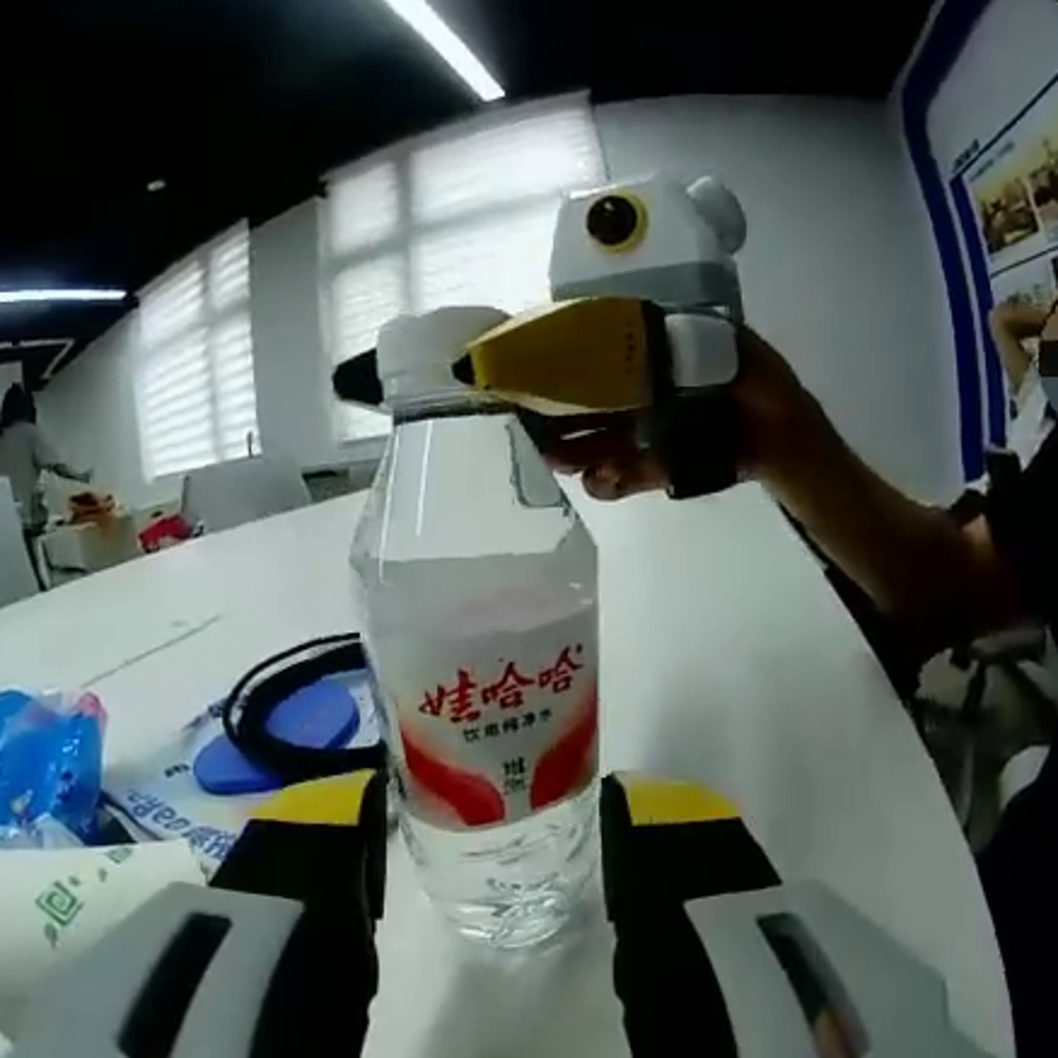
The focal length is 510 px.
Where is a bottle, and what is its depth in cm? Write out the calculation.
Pixel: (474, 554)
Edges: (368, 649), (594, 606)
Size in pixels = sqrt((594 - 368)^2 + (649 - 606)^2) = 230 px
True size: about 4.6 cm
Distance from the camera = focal length * true size / size in pixels = 510 * 4.6 / 230 = 10.2 cm
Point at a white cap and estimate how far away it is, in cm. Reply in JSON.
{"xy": [414, 351], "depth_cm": 9.8}
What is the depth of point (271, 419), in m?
2.848
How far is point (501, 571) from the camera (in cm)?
9.4
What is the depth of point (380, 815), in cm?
9.7
